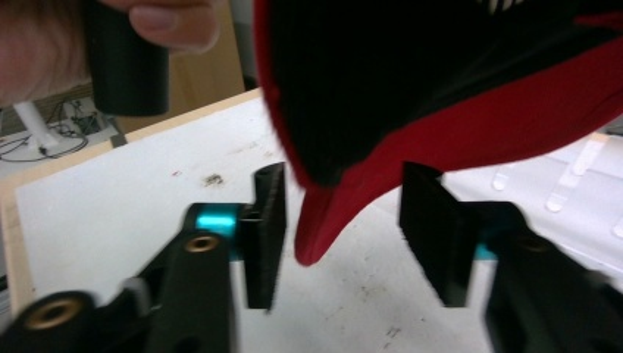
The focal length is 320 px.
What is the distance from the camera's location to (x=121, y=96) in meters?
0.104

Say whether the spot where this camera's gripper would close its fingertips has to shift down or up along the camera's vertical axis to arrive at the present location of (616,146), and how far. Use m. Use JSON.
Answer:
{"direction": "up", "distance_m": 0.029}

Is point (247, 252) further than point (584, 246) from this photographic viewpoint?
No

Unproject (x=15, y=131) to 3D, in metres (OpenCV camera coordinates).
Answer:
(-1.643, -0.247, 1.763)

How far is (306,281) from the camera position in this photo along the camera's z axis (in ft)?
0.754

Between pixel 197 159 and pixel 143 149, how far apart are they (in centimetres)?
9.6

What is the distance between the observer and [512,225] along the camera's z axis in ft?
0.252

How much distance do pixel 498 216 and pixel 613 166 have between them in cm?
24.3

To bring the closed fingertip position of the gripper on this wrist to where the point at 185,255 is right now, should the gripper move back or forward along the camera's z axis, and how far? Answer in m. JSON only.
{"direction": "back", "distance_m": 0.047}

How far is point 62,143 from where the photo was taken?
1.619 meters

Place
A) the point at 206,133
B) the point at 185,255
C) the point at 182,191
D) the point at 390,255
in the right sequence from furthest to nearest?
1. the point at 206,133
2. the point at 182,191
3. the point at 390,255
4. the point at 185,255

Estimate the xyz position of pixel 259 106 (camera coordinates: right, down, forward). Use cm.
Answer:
(-8.5, -11.4, 52.5)

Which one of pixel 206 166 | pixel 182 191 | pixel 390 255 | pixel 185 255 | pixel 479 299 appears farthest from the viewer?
pixel 206 166

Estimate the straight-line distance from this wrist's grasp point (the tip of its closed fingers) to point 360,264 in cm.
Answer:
14.3

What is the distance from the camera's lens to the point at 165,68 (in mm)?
108

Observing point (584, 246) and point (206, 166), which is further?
point (206, 166)

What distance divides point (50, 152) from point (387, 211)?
1861 millimetres

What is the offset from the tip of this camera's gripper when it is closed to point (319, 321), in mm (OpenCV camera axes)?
(-3, 86, 91)

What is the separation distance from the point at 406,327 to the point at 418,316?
1.1 cm

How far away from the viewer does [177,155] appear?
0.406 metres

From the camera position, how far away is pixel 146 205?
32.2 cm

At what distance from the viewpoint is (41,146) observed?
1593 millimetres

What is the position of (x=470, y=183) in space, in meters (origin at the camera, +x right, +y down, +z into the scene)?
(0.136, 0.006, 0.270)

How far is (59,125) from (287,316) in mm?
2127

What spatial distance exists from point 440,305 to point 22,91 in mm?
229

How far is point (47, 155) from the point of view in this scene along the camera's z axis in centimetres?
153.2

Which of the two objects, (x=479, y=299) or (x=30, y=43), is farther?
(x=479, y=299)
